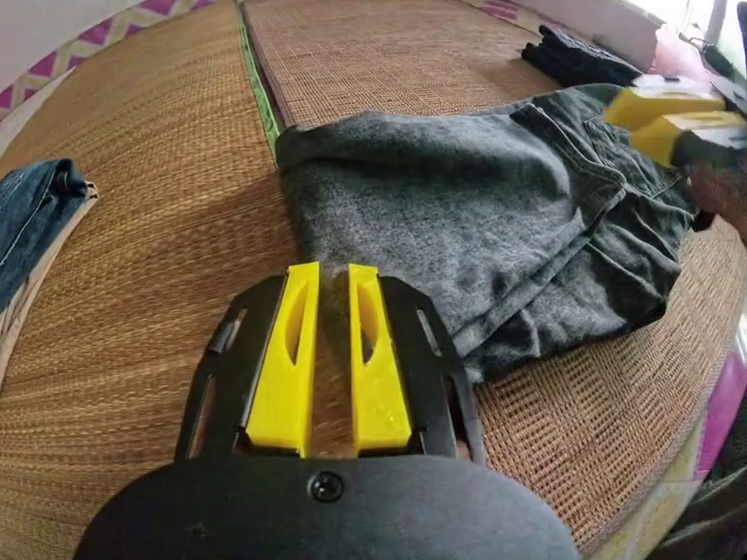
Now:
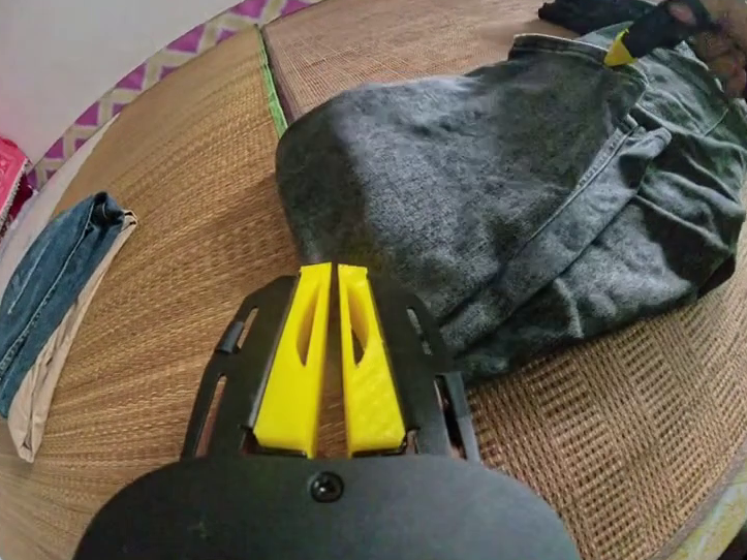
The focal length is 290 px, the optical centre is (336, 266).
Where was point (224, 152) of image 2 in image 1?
[203, 133]
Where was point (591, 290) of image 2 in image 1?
[548, 320]
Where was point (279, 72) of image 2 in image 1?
[262, 57]
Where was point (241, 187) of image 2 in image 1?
[223, 175]
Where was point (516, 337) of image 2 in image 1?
[488, 353]
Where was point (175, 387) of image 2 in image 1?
[156, 388]
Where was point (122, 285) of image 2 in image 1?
[82, 267]
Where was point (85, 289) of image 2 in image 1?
[37, 267]
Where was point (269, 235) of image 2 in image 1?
[256, 231]
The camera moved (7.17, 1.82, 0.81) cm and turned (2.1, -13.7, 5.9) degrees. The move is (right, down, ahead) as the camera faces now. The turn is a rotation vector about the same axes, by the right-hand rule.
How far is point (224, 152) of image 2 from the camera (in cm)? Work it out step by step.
Same point in image 1: (203, 133)
Lens distortion: too large to triangulate
Estimated depth ≈ 53.3 cm
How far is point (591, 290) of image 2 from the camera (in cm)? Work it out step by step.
Same point in image 1: (548, 320)
Lens distortion: too large to triangulate
Estimated depth ≈ 18.6 cm
